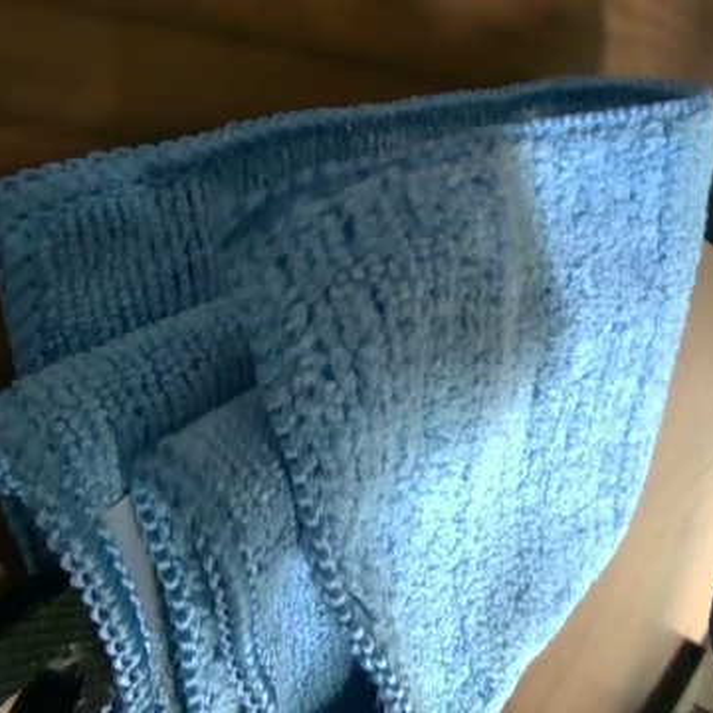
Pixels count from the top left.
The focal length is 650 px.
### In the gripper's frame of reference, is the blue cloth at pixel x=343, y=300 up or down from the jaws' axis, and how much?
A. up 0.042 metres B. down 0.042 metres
A

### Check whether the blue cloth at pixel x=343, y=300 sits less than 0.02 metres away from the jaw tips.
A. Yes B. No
B

